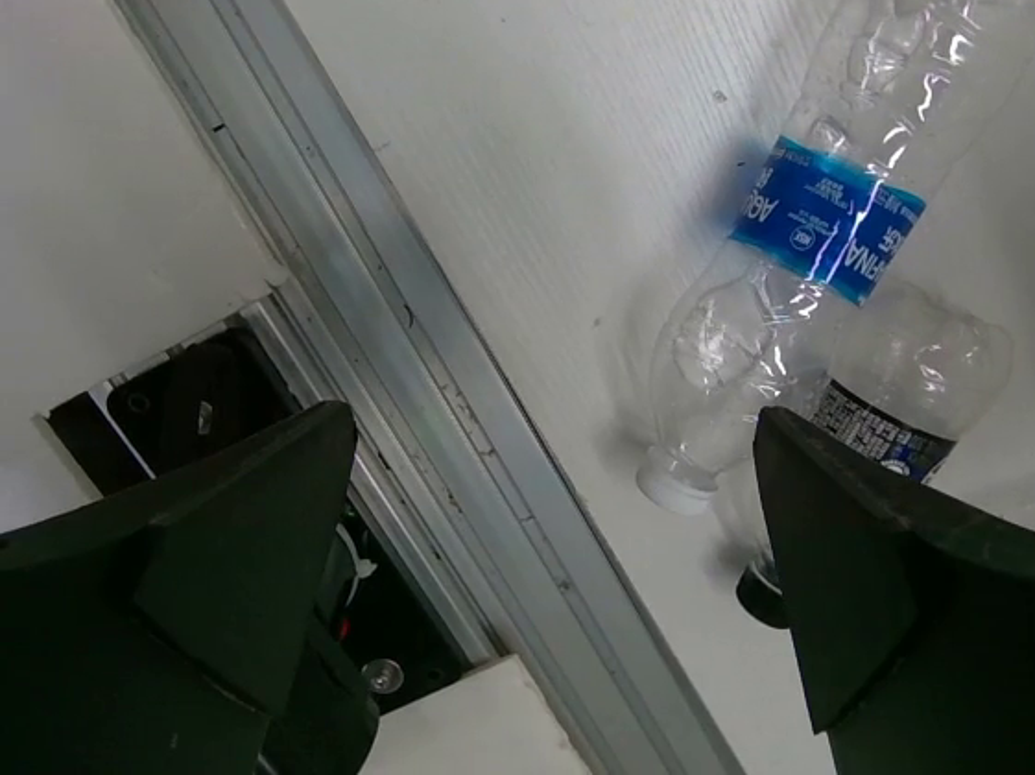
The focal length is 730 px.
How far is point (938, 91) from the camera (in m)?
0.24
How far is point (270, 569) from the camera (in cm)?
11.2
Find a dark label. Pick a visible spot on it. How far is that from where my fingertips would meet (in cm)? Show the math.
Where the fingertips would meet: at (550, 420), depth ≈ 14.9 cm
Dark label: at (899, 447), depth ≈ 27.4 cm
Forward = object depth − fingertip depth = 27.4 − 14.9 = 12.5 cm
Right of the fingertips ≈ 12.8 cm
Down from the fingertips ≈ 2.4 cm
Total distance = √(forward² + right² + down²) = √(12.5² + 12.8² + 2.4²) = 18.1 cm
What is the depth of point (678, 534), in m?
0.34
